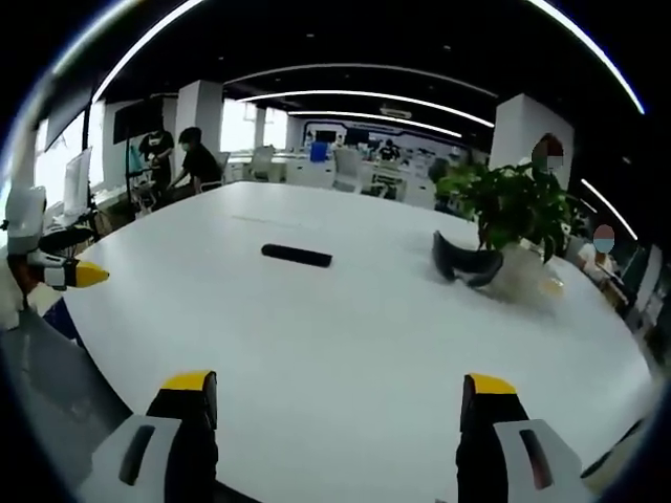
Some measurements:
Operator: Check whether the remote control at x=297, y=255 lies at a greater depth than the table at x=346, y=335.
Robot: yes
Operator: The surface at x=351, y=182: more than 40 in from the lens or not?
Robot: yes
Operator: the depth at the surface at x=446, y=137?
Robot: 163.8 in
